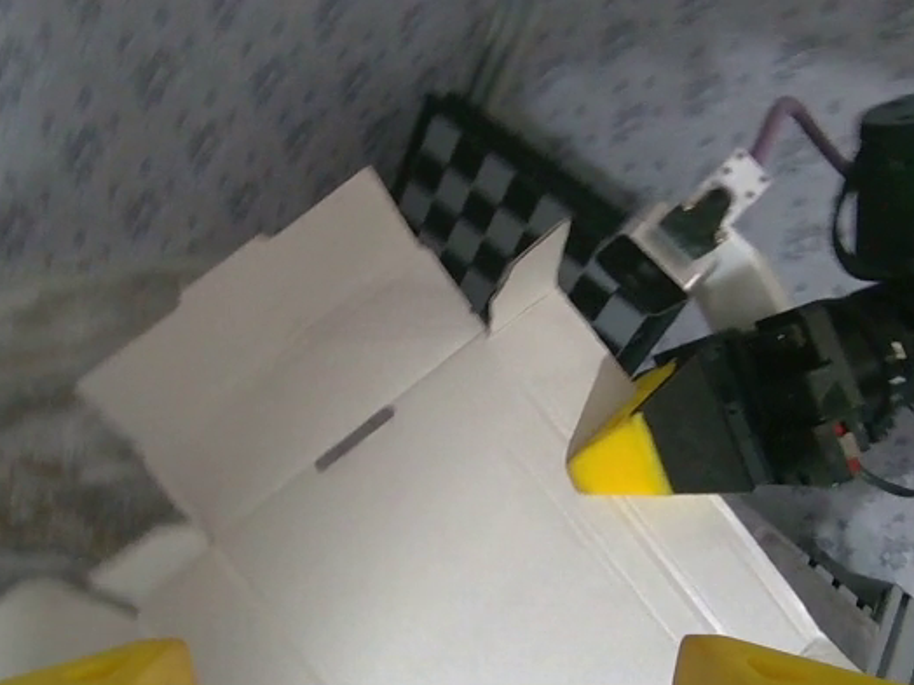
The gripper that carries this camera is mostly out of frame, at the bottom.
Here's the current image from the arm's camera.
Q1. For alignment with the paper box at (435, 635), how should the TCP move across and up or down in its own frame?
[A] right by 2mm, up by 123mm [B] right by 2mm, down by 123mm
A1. [B]

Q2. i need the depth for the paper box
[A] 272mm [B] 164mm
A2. [A]

